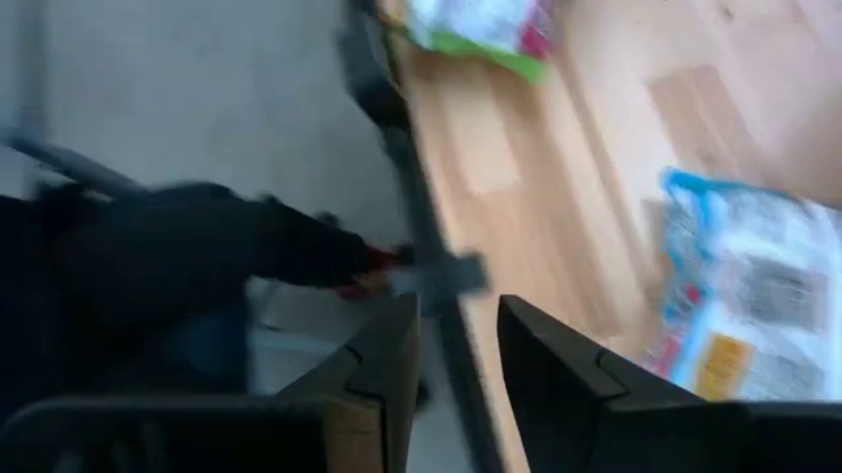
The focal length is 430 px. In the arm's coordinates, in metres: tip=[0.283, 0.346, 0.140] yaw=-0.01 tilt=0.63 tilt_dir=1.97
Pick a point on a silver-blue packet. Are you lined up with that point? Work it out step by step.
Silver-blue packet: at (750, 302)
Spot straight below the gripper: (511, 321)
Offset right in the picture: about 0.103 m
Offset up in the picture: about 0.006 m
Picture right, in the arm's axes = (cos(yaw), sin(yaw)) = (cos(-0.01), sin(-0.01)) = (1.000, -0.010)
Picture up, in the arm's axes = (-sin(yaw), cos(yaw)) = (0.010, 1.000)
Move = offset right * picture right + offset up * picture up = 0.103 * (1.000, -0.010) + 0.006 * (0.010, 1.000) = (0.103, 0.005) m
New position = tip + move = (0.283, 0.346) + (0.103, 0.005) = (0.386, 0.351) m
Length of the move = sqrt(0.103^2 + 0.005^2) = 0.103 m
Lined up (within 0.02 m)? 0.103 >= 0.02, so no
